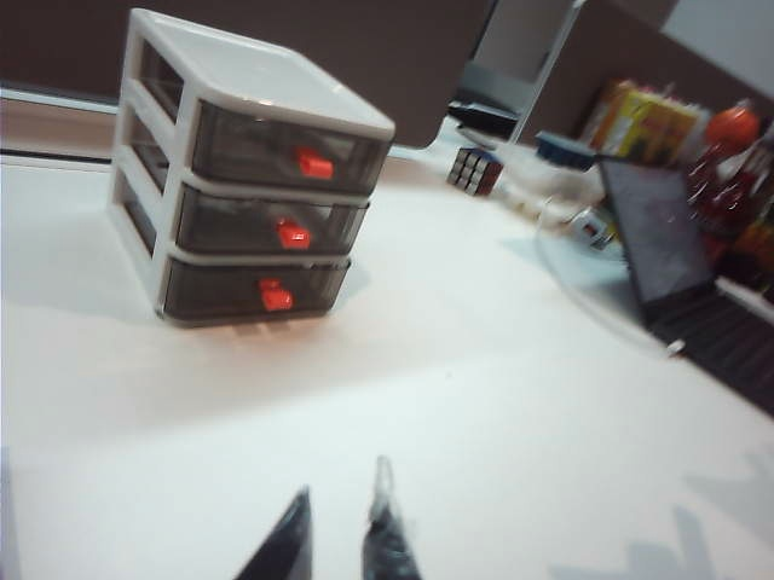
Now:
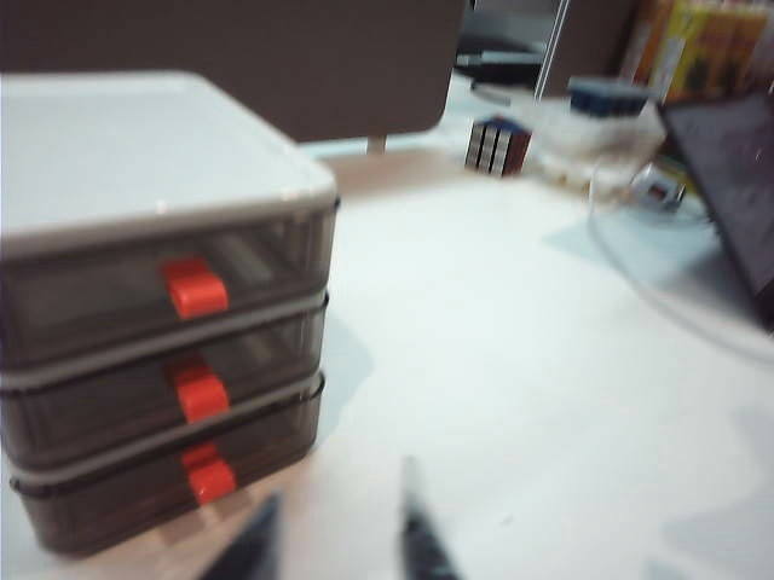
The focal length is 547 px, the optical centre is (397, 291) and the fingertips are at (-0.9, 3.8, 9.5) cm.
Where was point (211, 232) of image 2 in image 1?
[326, 134]
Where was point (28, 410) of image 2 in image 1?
[197, 205]
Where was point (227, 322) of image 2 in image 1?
[316, 195]
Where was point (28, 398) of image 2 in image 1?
[202, 197]
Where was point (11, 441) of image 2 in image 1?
[180, 225]
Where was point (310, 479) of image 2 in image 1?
[326, 327]
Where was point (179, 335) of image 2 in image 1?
[288, 192]
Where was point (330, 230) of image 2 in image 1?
[383, 157]
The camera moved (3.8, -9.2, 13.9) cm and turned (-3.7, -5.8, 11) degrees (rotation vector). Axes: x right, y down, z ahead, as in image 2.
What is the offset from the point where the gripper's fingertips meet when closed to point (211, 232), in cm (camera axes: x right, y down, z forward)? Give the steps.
Same point in image 1: (326, 134)
Lens distortion: small
With the camera's turn undone = (326, 134) rotated by (3.7, 5.8, -11) degrees = (348, 109)
Shift in x = 348 - 211 = 137 px
Pixels from centre = 348 - 397 = -49 px
Depth = (focal length * move right - pixels from centre * move ahead) / shift = (547 * 3.8 - (-49) * 13.9) / 137 = (2078.6 - (-681.1)) / 137 = 2759.7 / 137 = 20.1 cm
Right of the camera = (x - centre x) * depth / focal length = (211 - 397) * 20.1 / 547 = -6.8 cm
Down from the camera = (y - centre y) * depth / focal length = (232 - 291) * 20.1 / 547 = -2.2 cm
Offset = (right, down, depth) - fingertips = (-6.8, -2.2, 20.1) - (-0.9, 3.8, 9.5) = (-5.9, -6.0, 10.6) cm
Between the fingers? no
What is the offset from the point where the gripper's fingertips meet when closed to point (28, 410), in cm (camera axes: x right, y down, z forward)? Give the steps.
Same point in image 1: (197, 205)
Lens distortion: small
With the camera's turn undone = (197, 205) rotated by (3.7, 5.8, -11) degrees = (240, 206)
Shift in x = 240 - 28 = 212 px
Pixels from centre = 240 - 397 = -157 px
Depth = (focal length * move right - pixels from centre * move ahead) / shift = (547 * 3.8 - (-157) * 13.9) / 212 = (2078.6 - (-2182.3)) / 212 = 4260.9 / 212 = 20.1 cm
Right of the camera = (x - centre x) * depth / focal length = (28 - 397) * 20.1 / 547 = -13.6 cm
Down from the camera = (y - centre y) * depth / focal length = (410 - 291) * 20.1 / 547 = 4.4 cm
Offset = (right, down, depth) - fingertips = (-13.6, 4.4, 20.1) - (-0.9, 3.8, 9.5) = (-12.7, 0.6, 10.6) cm
Between the fingers? no
